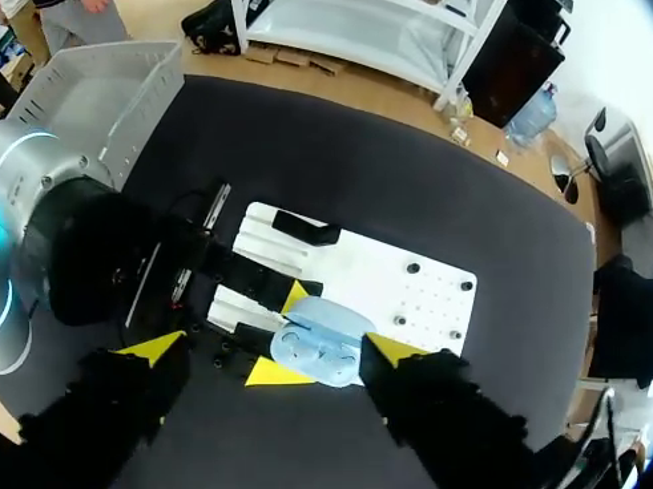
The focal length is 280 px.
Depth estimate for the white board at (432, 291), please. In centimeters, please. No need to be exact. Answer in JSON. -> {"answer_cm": 31}
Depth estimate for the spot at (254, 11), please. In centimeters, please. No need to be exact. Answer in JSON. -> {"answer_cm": 117}
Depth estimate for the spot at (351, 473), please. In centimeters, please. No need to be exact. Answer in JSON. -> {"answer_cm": 25}
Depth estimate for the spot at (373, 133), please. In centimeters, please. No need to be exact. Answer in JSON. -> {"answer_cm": 36}
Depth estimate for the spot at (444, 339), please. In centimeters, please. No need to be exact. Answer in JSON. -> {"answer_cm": 30}
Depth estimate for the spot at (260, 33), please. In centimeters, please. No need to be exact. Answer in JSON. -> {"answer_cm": 114}
